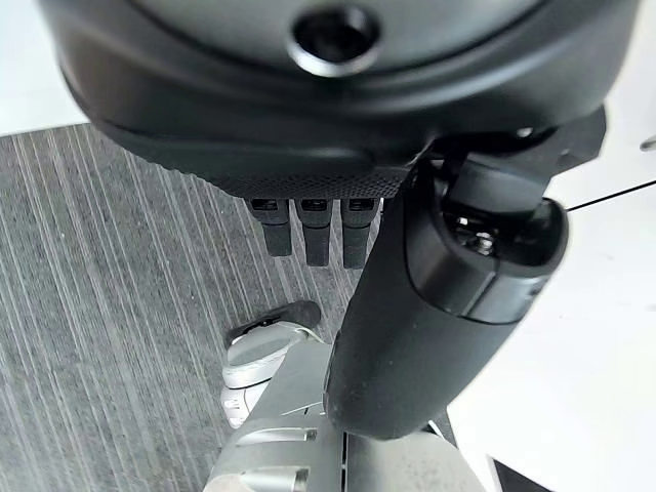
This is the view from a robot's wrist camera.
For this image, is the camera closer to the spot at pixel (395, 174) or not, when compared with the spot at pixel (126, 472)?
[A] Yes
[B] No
[A]
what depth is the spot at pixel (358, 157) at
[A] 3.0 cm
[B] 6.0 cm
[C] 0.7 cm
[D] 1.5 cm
[B]
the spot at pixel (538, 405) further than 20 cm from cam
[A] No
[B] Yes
[B]
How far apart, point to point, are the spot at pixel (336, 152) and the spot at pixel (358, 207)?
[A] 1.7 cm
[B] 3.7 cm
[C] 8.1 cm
[C]
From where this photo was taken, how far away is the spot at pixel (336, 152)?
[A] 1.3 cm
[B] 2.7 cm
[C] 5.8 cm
[C]
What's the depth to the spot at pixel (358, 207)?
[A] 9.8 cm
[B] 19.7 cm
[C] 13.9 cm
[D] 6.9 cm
[C]
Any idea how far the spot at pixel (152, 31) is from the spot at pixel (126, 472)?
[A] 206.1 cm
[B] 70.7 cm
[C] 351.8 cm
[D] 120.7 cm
[B]
